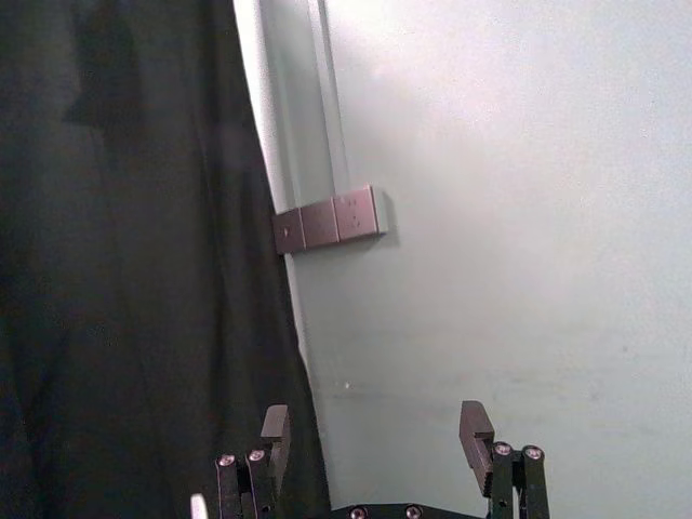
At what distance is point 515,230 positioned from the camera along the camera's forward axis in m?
0.660

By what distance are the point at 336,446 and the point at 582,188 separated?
682 millimetres

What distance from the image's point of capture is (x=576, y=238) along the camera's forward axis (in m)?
0.611

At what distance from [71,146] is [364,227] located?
530mm

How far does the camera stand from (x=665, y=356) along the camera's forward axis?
56.1 centimetres

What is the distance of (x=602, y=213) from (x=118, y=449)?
2.848 feet

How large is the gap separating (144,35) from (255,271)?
51.2cm

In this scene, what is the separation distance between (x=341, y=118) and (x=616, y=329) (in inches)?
23.23

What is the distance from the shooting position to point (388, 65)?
0.761 metres

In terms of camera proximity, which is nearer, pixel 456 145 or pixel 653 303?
pixel 653 303

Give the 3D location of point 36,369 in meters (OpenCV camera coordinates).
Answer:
(-0.495, 0.174, 0.675)

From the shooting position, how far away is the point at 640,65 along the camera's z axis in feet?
1.808

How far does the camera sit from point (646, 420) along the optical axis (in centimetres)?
57.8

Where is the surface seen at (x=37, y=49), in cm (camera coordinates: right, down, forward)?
(-52.5, -36.0, 71.9)

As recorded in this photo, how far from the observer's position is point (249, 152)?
3.005 feet

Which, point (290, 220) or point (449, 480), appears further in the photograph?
point (290, 220)

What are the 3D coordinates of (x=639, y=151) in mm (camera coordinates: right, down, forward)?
(390, -144, 559)

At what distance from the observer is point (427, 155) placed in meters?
0.733

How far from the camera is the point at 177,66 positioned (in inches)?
33.50

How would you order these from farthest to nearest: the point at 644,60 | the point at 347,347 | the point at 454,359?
the point at 347,347 → the point at 454,359 → the point at 644,60

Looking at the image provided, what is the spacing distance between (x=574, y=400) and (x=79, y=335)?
0.800m

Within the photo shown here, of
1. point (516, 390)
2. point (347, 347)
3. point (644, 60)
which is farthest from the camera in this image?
point (347, 347)
